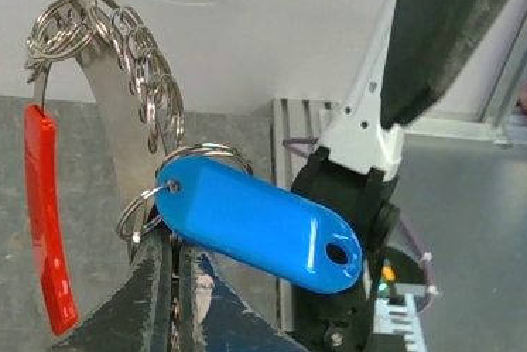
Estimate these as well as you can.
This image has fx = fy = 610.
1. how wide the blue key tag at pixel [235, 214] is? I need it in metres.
0.017 m.
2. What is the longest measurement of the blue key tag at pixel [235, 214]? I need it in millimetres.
48 mm.
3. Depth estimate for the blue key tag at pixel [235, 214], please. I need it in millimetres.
125 mm.
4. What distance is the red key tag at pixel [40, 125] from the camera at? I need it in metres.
0.201 m.
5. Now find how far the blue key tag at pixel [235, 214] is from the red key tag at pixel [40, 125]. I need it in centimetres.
9.8 cm.
